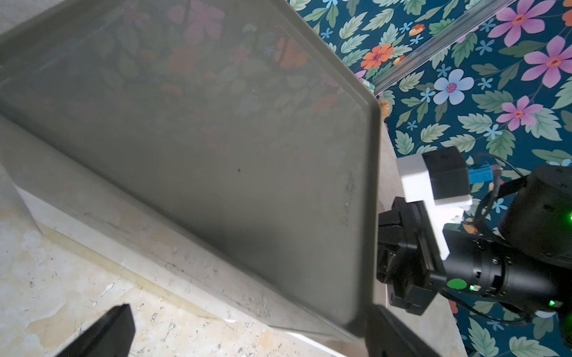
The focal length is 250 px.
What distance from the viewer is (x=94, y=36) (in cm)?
9.7

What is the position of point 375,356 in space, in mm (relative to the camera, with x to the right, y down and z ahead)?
(32, 61, 95)

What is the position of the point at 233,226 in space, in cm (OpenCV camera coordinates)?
(-2.5, 2.1, 11.4)

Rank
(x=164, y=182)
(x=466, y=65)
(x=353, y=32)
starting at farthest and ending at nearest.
(x=466, y=65) → (x=353, y=32) → (x=164, y=182)

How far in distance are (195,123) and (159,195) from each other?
1.59 inches

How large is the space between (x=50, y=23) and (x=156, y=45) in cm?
4.3

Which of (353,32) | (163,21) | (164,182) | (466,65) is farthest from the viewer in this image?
(466,65)

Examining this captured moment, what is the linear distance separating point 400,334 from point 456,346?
0.736 m

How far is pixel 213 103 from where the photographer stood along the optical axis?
0.129 metres

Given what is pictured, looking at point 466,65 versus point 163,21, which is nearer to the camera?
point 163,21

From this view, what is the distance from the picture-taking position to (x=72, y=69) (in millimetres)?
87

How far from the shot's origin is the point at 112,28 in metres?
0.104

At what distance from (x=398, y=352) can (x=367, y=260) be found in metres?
0.081

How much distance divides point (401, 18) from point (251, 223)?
739 mm

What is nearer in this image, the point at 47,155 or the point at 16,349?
the point at 47,155

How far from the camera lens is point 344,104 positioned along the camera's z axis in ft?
0.721

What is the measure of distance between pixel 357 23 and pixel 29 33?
69.2 centimetres

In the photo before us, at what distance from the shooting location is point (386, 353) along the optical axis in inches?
3.50

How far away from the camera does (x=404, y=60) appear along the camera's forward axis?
31.50 inches

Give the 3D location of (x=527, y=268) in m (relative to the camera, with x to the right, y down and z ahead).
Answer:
(0.204, 0.072, 0.241)

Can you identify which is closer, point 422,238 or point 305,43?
point 305,43

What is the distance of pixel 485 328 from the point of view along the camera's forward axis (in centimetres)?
68.0

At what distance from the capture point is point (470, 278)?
244 millimetres
